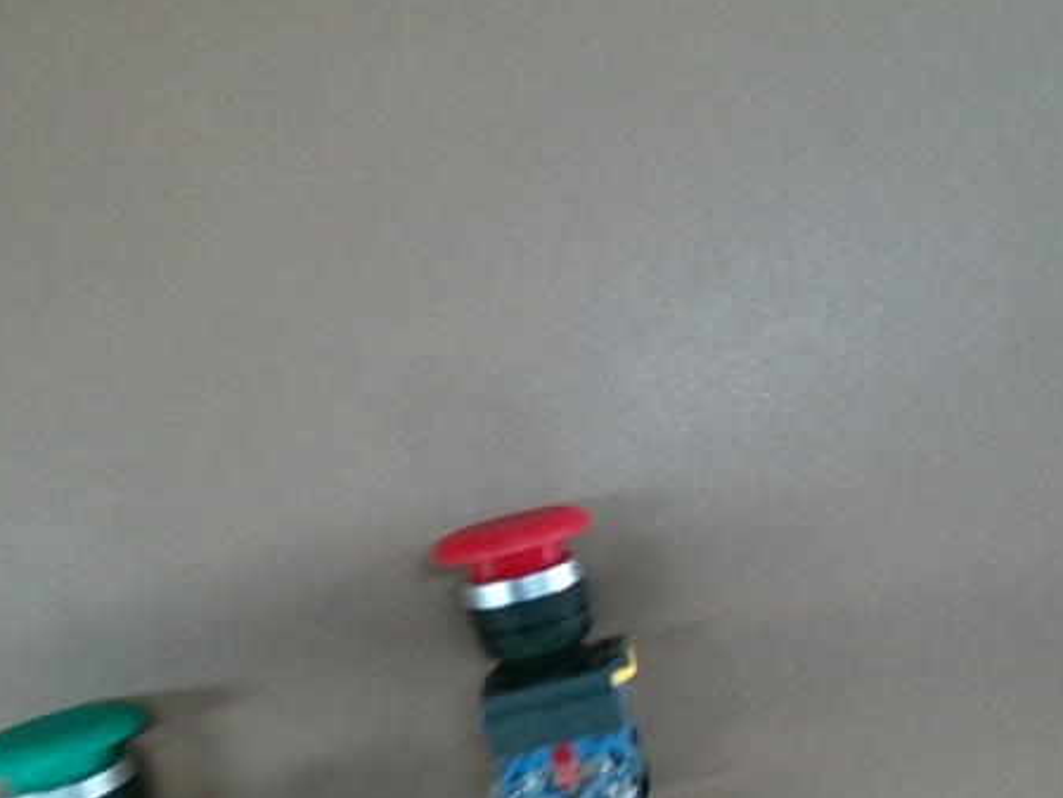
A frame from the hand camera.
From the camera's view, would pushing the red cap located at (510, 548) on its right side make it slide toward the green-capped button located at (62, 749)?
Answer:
yes
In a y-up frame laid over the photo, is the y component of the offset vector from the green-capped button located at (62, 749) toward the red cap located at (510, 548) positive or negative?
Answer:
positive
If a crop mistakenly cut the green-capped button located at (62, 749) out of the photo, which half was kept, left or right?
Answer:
right
